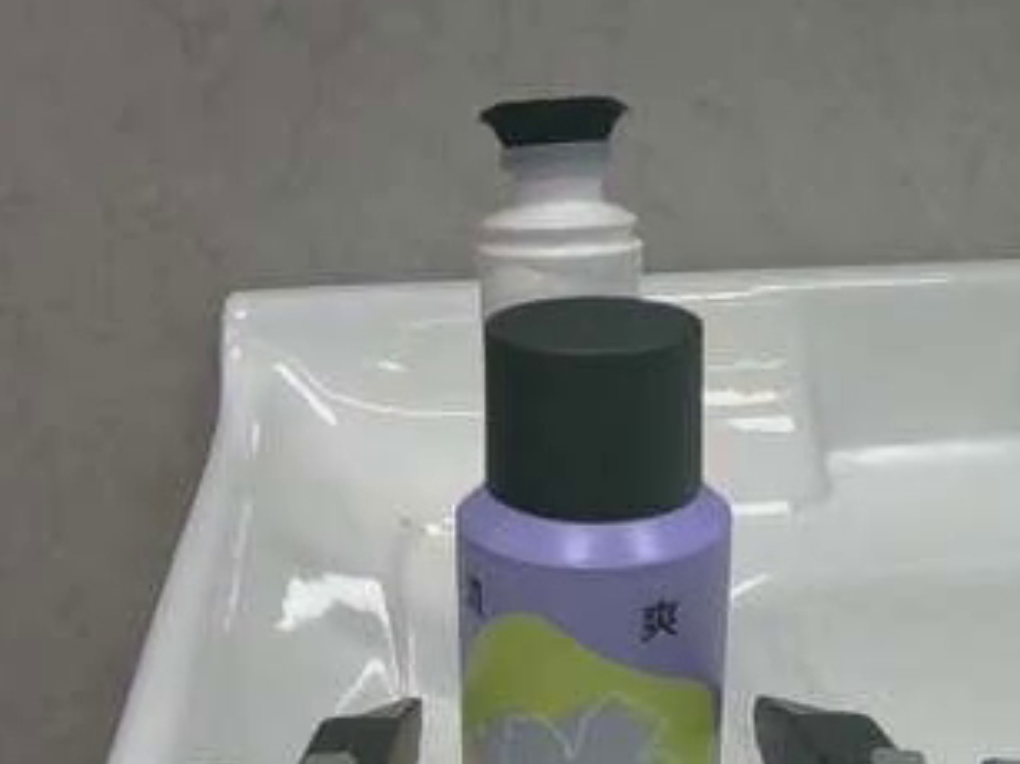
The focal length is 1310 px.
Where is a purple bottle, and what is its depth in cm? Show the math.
Position in the image: (593, 539)
Opposite edges: (460, 576), (725, 576)
Size in pixels = 725 - 460 = 265 px
True size: about 4.1 cm
Distance from the camera = focal length * true size / size in pixels = 1310 * 4.1 / 265 = 20.3 cm
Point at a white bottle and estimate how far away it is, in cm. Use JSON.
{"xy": [563, 240], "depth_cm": 29.8}
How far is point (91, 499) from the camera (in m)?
0.511
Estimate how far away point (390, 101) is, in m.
0.478
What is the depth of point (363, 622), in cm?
41.3
